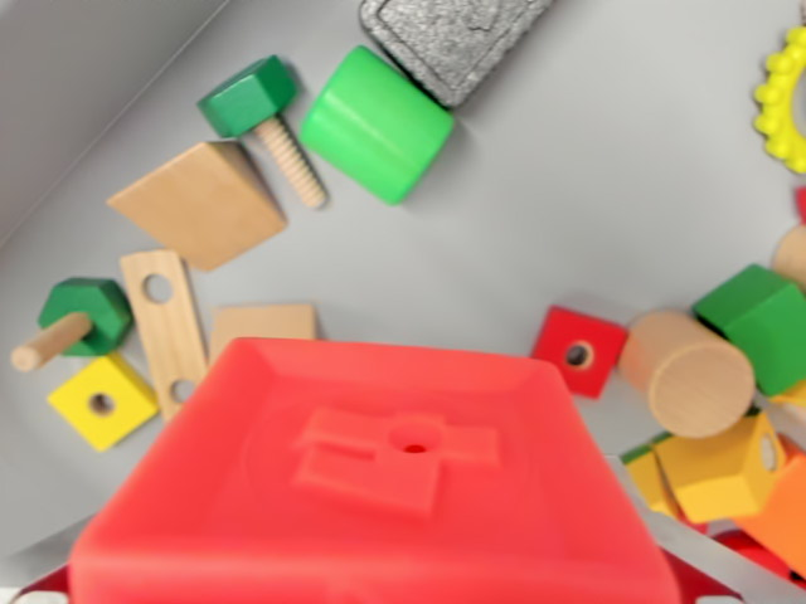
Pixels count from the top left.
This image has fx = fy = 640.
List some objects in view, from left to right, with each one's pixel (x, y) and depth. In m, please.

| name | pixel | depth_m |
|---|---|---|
| wooden cylinder | [69, 330] | 0.261 |
| yellow wooden block | [106, 400] | 0.301 |
| green cube block | [106, 305] | 0.273 |
| wooden strip with holes | [170, 334] | 0.287 |
| natural wooden block | [208, 204] | 0.253 |
| green toy bolt | [253, 98] | 0.235 |
| green cube block | [258, 92] | 0.234 |
| natural wooden block | [272, 321] | 0.282 |
| green cylinder block | [368, 121] | 0.228 |
| gray textured block | [448, 47] | 0.234 |
| red square block | [584, 349] | 0.296 |
| yellow square block | [645, 471] | 0.297 |
| wooden cylinder | [694, 383] | 0.258 |
| yellow square block | [734, 472] | 0.266 |
| green cube block | [762, 312] | 0.262 |
| yellow toy gear | [785, 141] | 0.261 |

